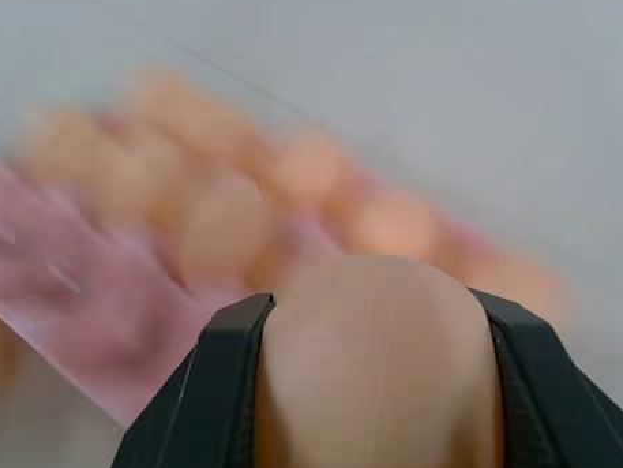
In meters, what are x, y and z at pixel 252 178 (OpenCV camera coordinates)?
(-0.022, -0.021, 0.204)

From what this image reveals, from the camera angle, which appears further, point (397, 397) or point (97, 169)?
point (97, 169)

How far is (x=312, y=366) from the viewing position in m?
0.07

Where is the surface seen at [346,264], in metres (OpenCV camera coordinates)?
(0.006, 0.005, 0.085)

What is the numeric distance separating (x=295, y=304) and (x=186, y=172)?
0.443 ft

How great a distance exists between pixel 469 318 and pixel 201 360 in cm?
3.7

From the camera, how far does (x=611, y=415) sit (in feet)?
0.20

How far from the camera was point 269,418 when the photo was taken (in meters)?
0.07

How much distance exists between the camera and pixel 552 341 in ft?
0.23

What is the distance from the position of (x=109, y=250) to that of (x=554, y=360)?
0.16 metres

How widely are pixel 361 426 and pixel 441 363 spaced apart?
0.042ft

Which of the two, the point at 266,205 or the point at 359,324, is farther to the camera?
the point at 266,205

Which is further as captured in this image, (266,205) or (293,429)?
(266,205)

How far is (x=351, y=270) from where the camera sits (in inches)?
3.26

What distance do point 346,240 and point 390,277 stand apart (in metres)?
0.10

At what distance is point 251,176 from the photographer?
205 millimetres

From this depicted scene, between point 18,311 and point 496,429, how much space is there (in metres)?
0.17

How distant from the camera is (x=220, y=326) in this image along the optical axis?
7.5 cm

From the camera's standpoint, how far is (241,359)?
0.07 meters

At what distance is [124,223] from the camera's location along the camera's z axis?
0.647ft

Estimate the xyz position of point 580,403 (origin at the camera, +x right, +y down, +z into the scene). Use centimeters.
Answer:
(3.1, 2.0, 6.0)
